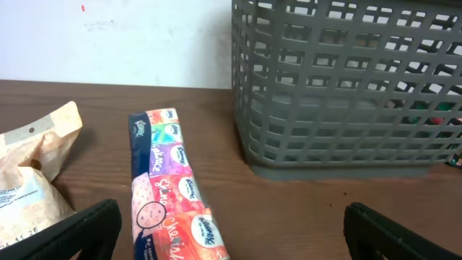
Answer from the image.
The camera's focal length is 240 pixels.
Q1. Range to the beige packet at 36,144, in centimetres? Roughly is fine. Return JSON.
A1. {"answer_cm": 28}

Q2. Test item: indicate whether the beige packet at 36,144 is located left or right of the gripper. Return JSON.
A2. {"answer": "left"}

